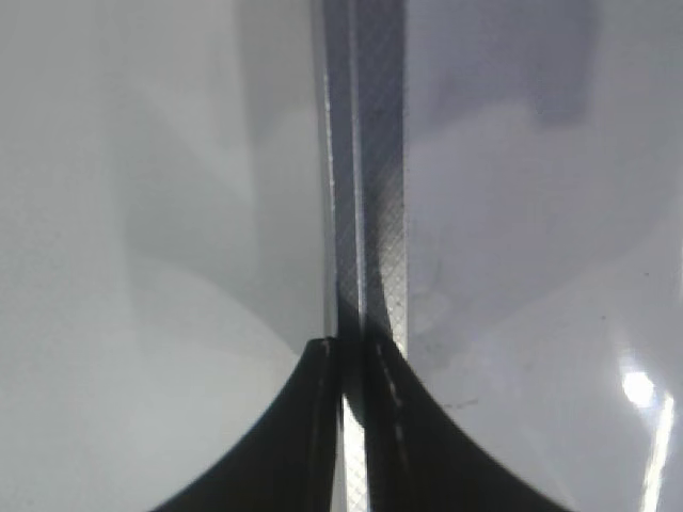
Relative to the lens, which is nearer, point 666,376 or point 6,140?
point 6,140

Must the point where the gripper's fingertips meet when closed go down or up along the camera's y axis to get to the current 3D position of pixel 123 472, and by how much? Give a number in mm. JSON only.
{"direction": "down", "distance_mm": 22}

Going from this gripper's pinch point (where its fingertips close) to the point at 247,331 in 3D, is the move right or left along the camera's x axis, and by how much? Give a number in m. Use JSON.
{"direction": "left", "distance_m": 0.025}

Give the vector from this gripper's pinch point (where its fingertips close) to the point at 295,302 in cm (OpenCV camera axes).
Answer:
(-1.4, -2.0, 0.3)

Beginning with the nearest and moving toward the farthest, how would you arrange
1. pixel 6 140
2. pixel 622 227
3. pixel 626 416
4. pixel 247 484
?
pixel 247 484 < pixel 6 140 < pixel 622 227 < pixel 626 416

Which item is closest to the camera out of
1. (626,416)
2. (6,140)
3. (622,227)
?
(6,140)

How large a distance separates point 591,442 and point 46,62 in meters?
0.160

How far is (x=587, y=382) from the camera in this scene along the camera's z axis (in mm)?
139

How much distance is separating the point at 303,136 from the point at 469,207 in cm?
4.0

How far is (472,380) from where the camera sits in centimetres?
13.2

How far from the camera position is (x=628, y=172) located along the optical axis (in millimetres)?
122

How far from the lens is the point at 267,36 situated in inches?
4.08

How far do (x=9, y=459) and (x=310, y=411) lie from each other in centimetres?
8.7

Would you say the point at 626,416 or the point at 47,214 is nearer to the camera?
the point at 47,214

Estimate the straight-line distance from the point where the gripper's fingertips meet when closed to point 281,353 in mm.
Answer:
20

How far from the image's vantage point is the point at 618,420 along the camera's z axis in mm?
146

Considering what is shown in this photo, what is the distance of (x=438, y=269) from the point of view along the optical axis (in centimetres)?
12.1

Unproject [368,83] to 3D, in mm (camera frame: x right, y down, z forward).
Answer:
(5, -31, 106)

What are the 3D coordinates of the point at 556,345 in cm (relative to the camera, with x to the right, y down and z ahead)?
(5.4, 2.7, 13.3)

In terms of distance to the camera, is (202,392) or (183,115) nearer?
(183,115)

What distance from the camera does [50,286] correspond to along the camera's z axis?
4.45 inches

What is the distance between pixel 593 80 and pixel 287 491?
0.341 ft

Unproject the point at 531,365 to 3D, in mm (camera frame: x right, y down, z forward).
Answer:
(48, 32, 133)

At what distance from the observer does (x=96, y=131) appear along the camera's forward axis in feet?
0.343

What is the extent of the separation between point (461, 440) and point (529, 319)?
0.059 m

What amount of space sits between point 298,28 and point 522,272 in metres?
0.074

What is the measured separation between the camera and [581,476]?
5.88 inches
